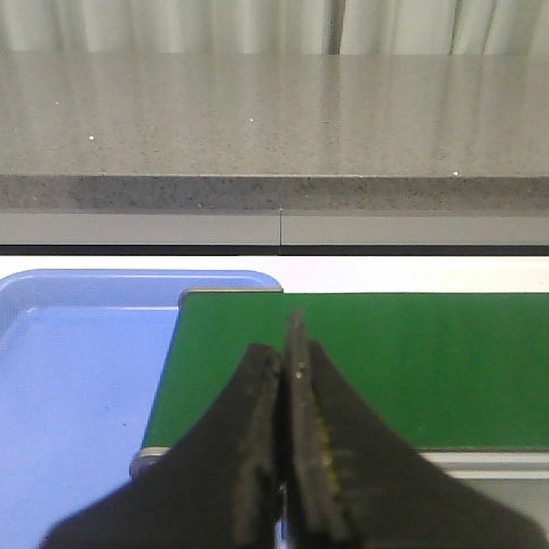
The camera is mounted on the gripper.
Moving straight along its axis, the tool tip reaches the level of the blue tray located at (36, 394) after 27 cm.
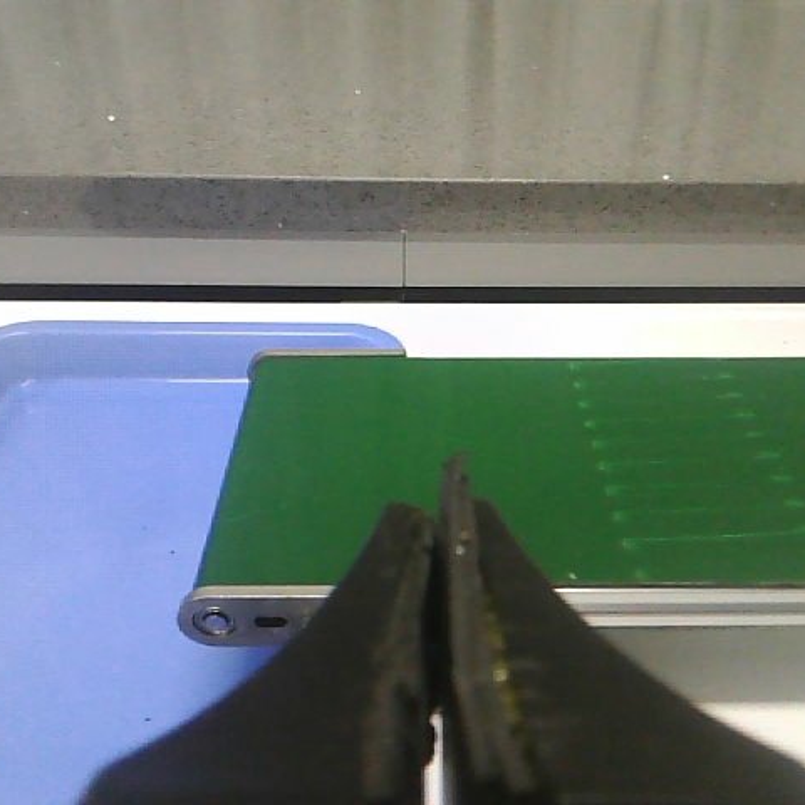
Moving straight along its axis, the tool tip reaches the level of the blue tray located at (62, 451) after 31 cm.
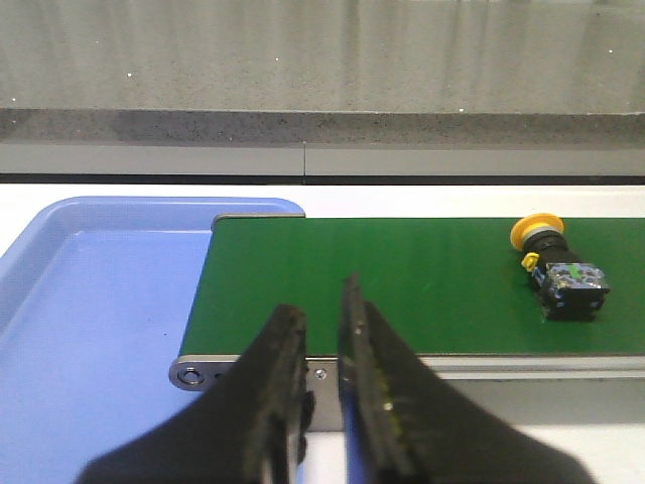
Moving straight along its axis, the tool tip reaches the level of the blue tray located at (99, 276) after 31 cm.
